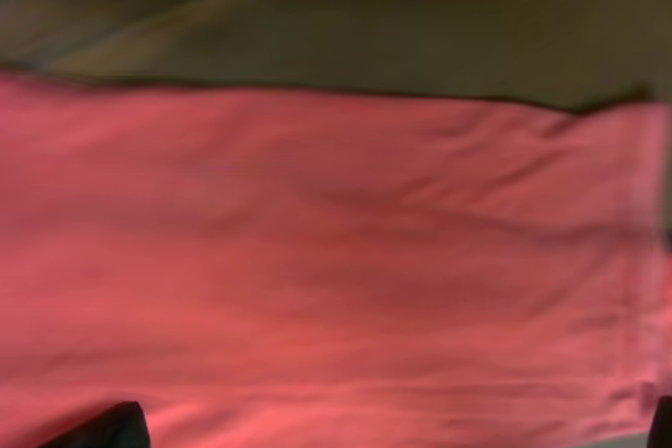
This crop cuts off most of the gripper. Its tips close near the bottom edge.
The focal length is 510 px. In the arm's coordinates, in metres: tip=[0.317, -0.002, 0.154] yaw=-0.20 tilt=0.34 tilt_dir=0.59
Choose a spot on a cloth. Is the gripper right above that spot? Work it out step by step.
Cloth: pixel (369, 280)
Spot straight below the gripper: (315, 264)
Error right in the image ≈ 0.027 m
Error up in the image ≈ -0.010 m
Image right, in the arm's axes = (cos(yaw), sin(yaw)) = (cos(-0.20), sin(-0.20)) = (0.980, -0.199)
Image up, in the arm's axes = (-sin(yaw), cos(yaw)) = (0.199, 0.980)
Move = error right × image right + error up × image up = 0.027 × (0.980, -0.199) + (-0.010) × (0.199, 0.980) = (0.024, -0.015) m
Target = tip + move = (0.317, -0.002) + (0.024, -0.015) = (0.341, -0.017) m
Distance to move = √(0.024² + (-0.015)²) = 0.028 m
Lined up (within 0.02 m)? 0.028 ≥ 0.02, so no
